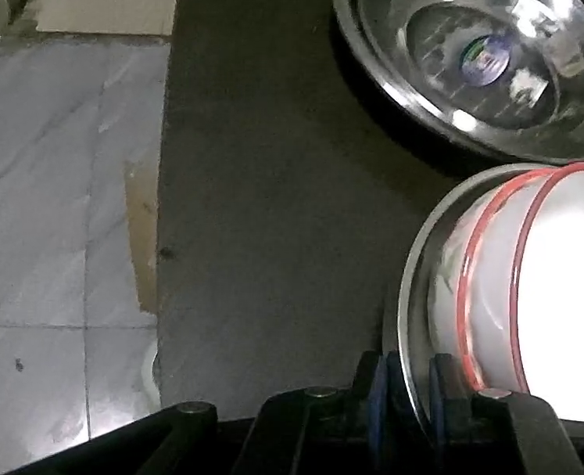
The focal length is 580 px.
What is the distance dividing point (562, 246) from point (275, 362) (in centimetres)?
11.2

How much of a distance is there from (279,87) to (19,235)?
84.4cm

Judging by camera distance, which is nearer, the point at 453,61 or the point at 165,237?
the point at 165,237

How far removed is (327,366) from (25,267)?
2.836ft

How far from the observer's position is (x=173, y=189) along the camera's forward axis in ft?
0.77

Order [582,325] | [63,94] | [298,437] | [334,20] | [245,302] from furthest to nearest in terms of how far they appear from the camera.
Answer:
[63,94], [334,20], [245,302], [582,325], [298,437]

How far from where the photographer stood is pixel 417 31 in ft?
0.97

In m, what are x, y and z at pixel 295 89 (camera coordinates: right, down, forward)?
(0.001, -0.069, 0.270)

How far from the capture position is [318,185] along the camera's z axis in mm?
252

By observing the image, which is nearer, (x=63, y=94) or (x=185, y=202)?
(x=185, y=202)

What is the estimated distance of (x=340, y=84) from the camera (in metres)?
0.28

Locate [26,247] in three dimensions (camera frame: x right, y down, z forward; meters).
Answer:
(-0.470, 0.019, 0.953)

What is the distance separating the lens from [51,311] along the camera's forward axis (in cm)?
92.3

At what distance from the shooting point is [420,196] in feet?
0.86

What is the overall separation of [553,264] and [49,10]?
125.3 centimetres

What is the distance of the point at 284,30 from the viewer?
282mm

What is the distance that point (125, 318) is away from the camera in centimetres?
95.0

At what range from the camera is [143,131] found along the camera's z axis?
1.09m

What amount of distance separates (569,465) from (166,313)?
6.64 inches

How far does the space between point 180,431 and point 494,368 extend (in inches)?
3.10

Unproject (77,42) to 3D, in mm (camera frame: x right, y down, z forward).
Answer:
(-467, -399, 1134)

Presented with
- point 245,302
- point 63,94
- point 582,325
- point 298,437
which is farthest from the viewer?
point 63,94

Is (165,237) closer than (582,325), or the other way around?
(582,325)
